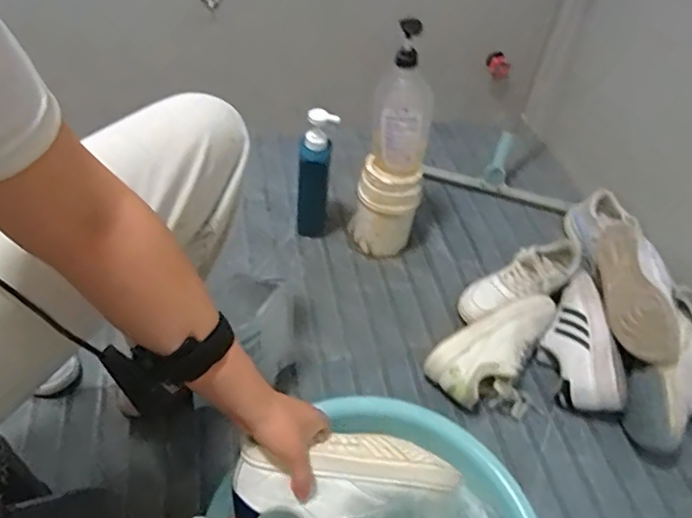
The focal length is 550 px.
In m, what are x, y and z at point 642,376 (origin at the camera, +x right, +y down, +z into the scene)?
(0.441, 0.175, 0.851)

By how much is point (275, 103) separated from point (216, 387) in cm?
101.3

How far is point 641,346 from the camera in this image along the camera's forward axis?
0.85 m

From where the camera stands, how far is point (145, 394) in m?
0.83

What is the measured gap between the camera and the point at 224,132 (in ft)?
1.96

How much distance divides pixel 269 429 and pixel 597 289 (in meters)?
0.67

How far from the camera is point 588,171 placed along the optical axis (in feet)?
4.03

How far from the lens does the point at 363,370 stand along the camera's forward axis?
2.957ft

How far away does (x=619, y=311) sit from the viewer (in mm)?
898

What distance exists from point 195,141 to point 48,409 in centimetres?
50.2

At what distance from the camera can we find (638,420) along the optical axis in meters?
0.83

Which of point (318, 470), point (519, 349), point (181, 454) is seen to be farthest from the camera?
point (519, 349)

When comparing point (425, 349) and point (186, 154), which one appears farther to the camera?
point (425, 349)

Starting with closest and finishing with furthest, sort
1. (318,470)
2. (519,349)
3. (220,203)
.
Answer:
1. (318,470)
2. (220,203)
3. (519,349)

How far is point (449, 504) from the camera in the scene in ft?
2.32

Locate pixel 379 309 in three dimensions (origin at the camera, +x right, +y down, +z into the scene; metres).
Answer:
(0.058, 0.088, 0.975)

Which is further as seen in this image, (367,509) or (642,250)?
(642,250)

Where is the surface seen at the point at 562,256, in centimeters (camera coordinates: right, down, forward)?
(38.2, -0.5, 99.5)

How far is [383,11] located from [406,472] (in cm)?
93.4

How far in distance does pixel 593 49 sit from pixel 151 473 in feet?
3.55

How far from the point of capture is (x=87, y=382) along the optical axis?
834mm

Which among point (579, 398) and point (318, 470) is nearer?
point (318, 470)

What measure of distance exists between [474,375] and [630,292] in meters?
0.29
